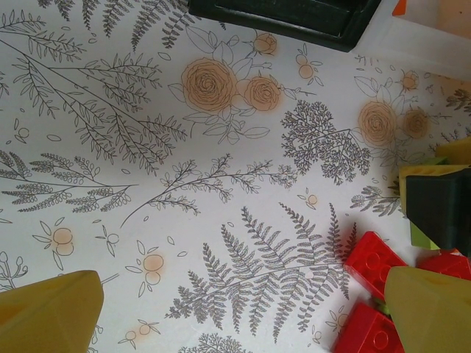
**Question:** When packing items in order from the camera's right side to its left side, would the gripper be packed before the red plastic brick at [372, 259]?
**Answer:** No.

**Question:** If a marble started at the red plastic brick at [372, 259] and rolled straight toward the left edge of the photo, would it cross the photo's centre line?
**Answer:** Yes.

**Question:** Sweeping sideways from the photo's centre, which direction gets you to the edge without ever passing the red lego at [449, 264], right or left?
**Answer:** Left.

